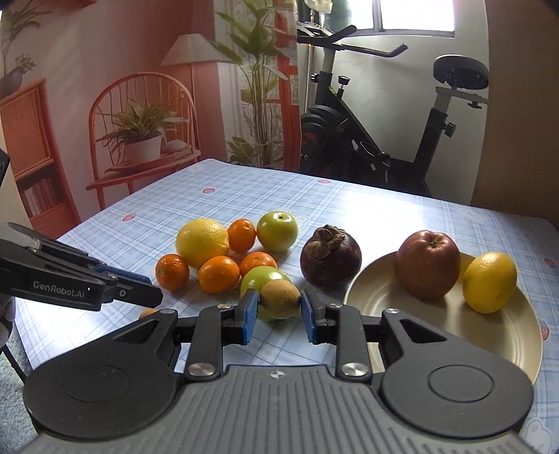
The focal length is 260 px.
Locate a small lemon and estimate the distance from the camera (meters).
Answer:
(489,281), 0.167 meters

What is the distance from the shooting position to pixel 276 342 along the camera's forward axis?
19.9 cm

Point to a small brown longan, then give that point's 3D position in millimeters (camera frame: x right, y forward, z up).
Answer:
(280, 299), at (2, 136, -36)

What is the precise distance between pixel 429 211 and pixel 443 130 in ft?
2.922

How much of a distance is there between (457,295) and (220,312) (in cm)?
23.6

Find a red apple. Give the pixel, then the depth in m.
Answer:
(428, 264), 0.194 m

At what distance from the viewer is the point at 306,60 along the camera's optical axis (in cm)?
133.5

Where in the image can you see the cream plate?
(507, 346)

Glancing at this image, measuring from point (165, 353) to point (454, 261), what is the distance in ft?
0.727

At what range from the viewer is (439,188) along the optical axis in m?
1.092

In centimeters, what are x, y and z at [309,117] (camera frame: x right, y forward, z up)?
(16.0, 120.6, 56.5)

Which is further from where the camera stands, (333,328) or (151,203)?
(151,203)

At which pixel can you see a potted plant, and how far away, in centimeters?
(143,136), 80.4 centimeters

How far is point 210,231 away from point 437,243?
0.722 ft

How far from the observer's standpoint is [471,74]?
51.7 centimetres

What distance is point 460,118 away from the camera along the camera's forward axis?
866 mm

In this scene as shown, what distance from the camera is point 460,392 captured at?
4.0 centimetres

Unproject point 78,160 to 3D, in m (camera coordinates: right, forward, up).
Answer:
(-0.683, 0.685, 0.246)

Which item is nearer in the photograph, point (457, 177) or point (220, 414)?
point (220, 414)

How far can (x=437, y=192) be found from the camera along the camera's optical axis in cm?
110.5

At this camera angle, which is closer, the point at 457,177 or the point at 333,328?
the point at 333,328

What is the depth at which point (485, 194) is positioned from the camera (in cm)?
44.9
